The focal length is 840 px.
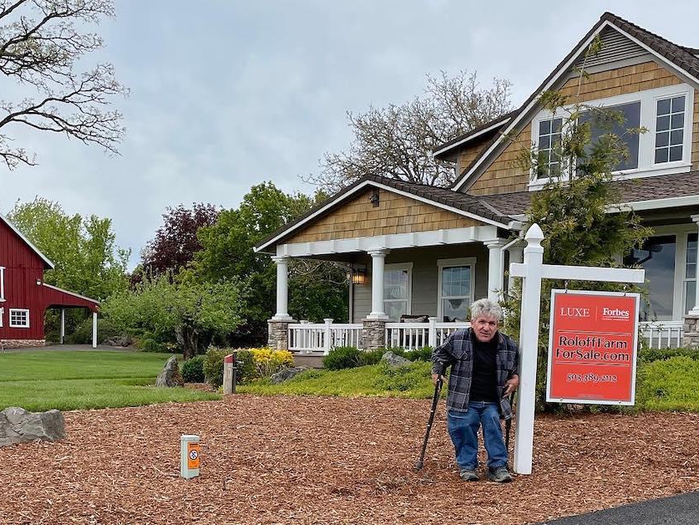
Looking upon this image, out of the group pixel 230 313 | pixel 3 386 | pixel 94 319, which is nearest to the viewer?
pixel 3 386

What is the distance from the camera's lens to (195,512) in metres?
5.42

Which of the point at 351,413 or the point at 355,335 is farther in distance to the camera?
the point at 355,335

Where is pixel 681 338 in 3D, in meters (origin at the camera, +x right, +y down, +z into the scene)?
(5.73, 1.30, 14.38)

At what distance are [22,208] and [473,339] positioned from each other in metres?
56.6

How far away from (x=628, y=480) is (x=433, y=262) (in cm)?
1314

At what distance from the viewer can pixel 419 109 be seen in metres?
35.4

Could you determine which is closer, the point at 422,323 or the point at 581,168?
the point at 581,168

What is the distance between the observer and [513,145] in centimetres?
1835

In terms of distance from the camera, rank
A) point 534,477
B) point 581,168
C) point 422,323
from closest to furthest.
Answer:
1. point 534,477
2. point 581,168
3. point 422,323

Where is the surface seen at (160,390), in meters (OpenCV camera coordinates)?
(-2.98, 2.02, 13.44)

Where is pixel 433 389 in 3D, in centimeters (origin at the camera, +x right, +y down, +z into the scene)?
(115, 175, 1163)

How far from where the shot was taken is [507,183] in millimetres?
18507

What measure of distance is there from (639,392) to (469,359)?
13.8 ft

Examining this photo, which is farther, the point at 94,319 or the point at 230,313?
the point at 94,319

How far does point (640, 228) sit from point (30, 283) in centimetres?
3525

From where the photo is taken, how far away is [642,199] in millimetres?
14051

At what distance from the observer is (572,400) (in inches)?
276

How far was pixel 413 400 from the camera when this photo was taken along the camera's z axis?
1137 cm

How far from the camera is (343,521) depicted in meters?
5.18

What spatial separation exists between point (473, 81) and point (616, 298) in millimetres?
29512

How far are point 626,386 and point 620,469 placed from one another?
770mm

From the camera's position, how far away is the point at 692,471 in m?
6.47
